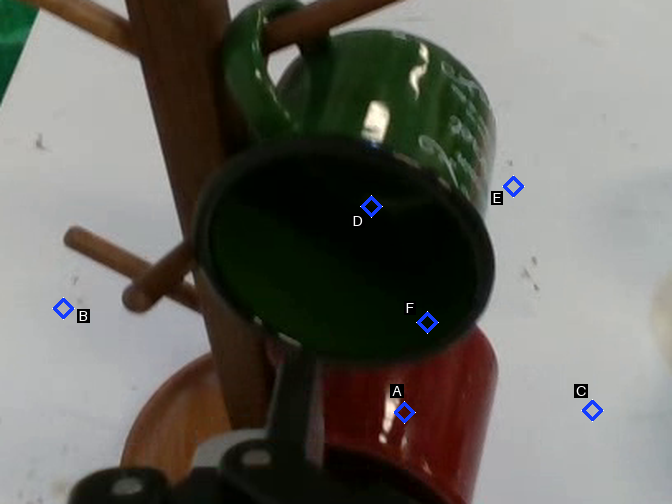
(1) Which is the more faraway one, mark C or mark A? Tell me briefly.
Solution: It's mark C.
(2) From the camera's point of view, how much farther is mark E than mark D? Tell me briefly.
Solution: 26.4 cm, approximately.
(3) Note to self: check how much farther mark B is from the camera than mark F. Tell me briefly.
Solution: 26.8 cm farther.
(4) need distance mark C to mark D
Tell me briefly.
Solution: I get 21.8 cm.
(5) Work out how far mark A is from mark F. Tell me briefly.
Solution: 6.9 cm
